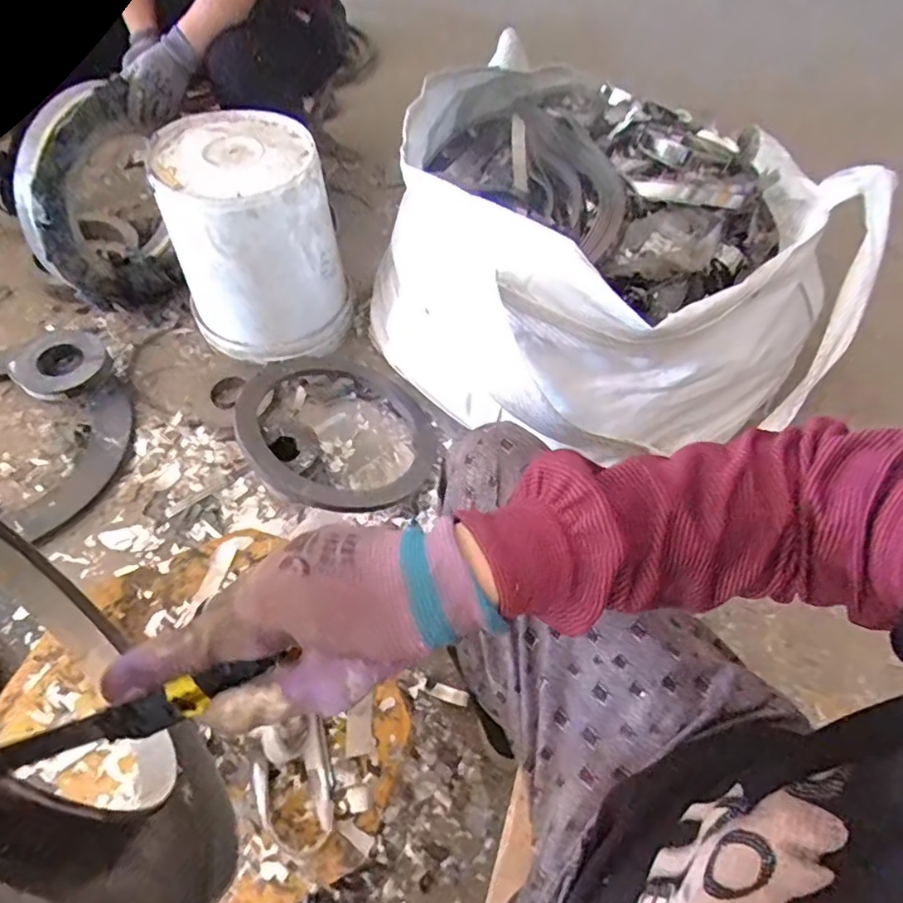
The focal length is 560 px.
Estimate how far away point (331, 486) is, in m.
0.986
